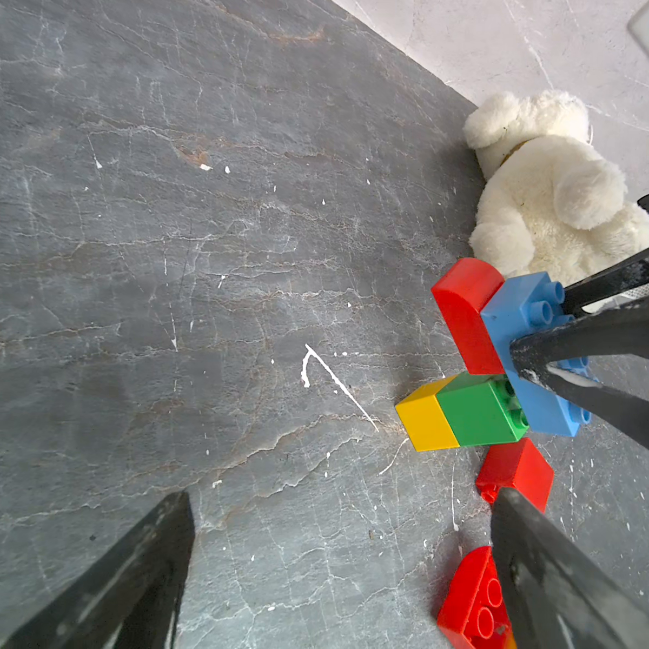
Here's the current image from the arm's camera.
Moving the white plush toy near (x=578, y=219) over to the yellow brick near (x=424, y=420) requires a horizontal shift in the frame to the left.
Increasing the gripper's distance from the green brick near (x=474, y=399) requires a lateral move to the left.
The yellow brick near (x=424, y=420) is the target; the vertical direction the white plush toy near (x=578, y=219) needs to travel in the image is down.
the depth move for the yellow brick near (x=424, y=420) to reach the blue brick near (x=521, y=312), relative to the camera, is closer
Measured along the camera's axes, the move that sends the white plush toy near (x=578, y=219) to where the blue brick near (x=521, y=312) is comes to 10.9 centimetres left, 6.6 centimetres down and 13.0 centimetres back.
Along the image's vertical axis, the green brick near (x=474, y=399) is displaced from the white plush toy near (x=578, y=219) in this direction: down.
